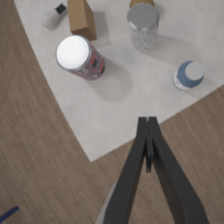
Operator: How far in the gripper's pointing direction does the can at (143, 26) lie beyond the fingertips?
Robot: 21.2 centimeters
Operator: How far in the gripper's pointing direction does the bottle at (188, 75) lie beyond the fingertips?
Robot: 17.9 centimeters
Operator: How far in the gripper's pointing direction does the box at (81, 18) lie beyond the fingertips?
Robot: 29.4 centimeters
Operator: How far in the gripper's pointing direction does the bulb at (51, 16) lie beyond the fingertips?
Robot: 36.0 centimeters
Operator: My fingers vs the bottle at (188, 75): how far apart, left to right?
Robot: 8.4 centimeters to the right
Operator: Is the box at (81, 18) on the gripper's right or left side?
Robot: Left
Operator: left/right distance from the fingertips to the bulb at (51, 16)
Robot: 19.7 centimeters to the left
